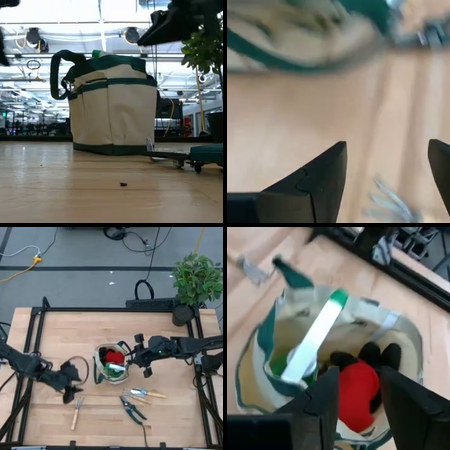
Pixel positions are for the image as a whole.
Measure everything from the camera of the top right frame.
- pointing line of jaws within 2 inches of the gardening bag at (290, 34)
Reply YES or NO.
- NO
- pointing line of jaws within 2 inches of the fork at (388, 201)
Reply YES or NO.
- NO
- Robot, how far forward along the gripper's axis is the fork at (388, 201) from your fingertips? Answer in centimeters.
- 8.5 centimeters from the fingertips.
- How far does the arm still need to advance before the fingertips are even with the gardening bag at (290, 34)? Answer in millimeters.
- I'd say 194 millimeters.
